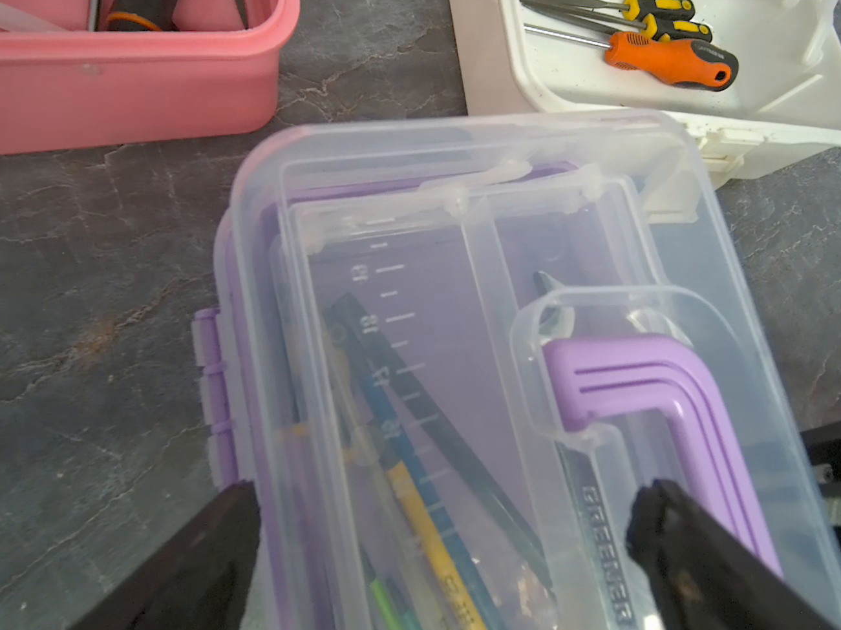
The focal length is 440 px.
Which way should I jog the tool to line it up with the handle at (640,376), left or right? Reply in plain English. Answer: Going by the photo, right.
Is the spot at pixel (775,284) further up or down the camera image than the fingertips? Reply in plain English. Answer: In the camera image, the spot at pixel (775,284) appears further up.
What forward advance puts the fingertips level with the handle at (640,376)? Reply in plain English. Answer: About 0.9 inches along the axis.
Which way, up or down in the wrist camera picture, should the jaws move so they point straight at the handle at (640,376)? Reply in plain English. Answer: Up, in its own frame.
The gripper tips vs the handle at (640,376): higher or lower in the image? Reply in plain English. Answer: The gripper tips are lower in the image.
